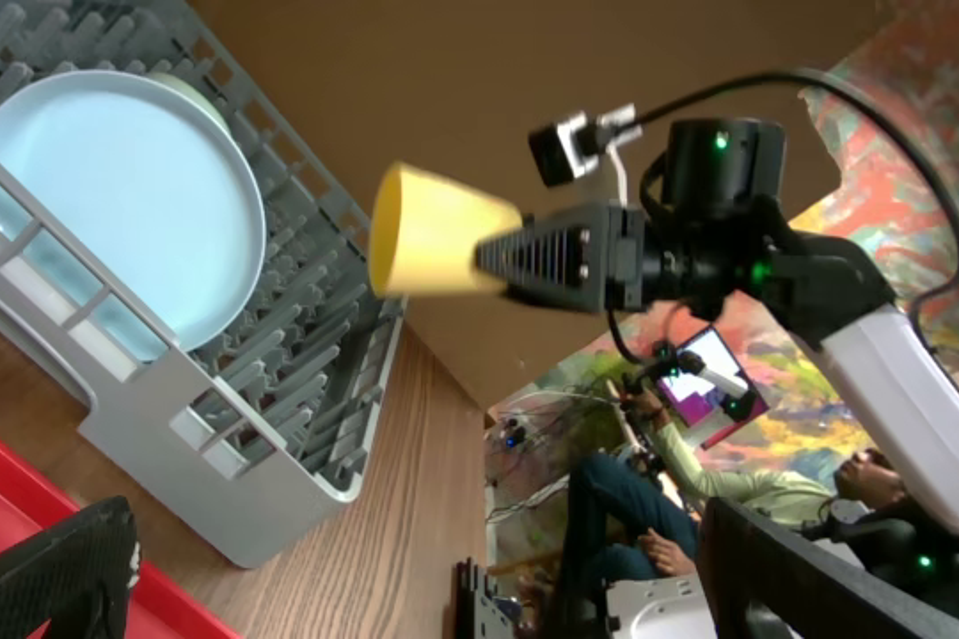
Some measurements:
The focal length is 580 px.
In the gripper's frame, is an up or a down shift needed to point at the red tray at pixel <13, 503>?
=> down
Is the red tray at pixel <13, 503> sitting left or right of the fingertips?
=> left
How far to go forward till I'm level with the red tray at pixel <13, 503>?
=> 17.1 centimetres
